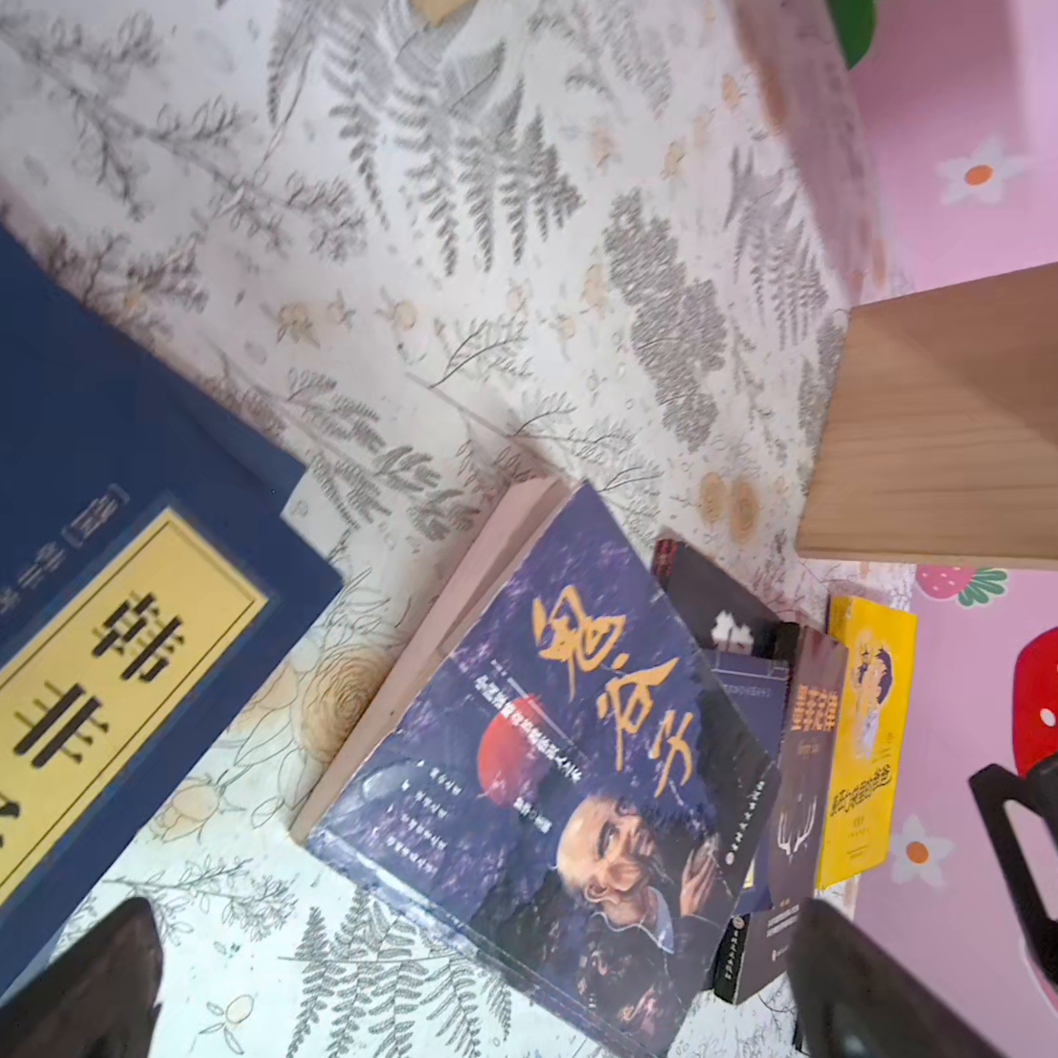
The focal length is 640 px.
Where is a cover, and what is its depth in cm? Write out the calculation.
Position in the image: (557, 810)
Edges: (480, 956), (703, 655)
Size in the image = √((703 − 480)² + (956 − 655)²) = 375 px
Physical size ≈ 14.0 cm
Distance = focal length × physical size / size in the image = 640 × 14.0 / 375 = 23.9 cm
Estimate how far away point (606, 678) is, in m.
0.246
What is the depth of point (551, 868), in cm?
23.7
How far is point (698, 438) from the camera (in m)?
0.355
